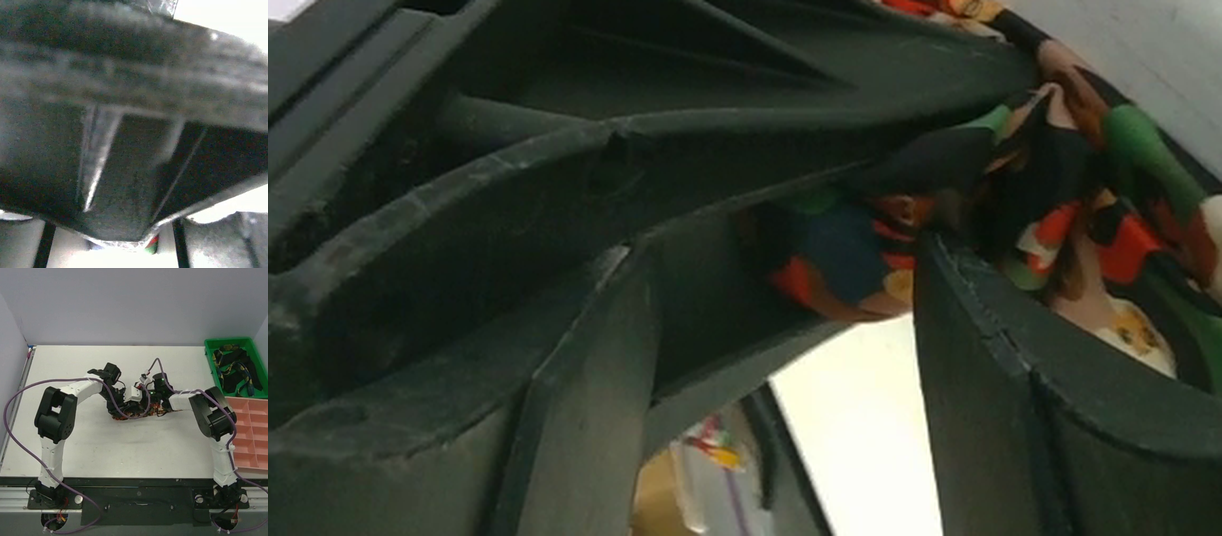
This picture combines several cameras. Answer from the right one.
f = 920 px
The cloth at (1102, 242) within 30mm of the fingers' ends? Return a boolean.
False
